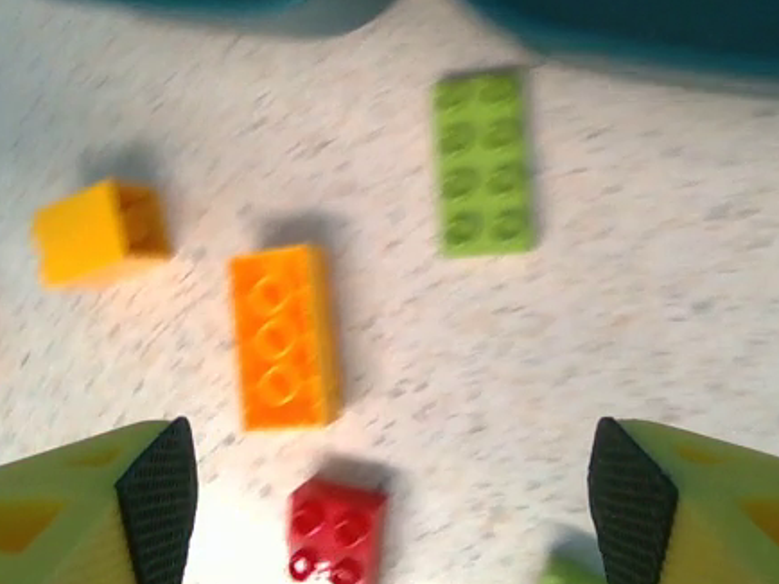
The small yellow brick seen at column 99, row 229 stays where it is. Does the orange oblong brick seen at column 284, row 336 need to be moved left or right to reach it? left
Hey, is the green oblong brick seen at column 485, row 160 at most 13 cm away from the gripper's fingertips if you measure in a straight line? No
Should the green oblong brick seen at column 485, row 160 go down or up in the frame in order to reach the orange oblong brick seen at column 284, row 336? down
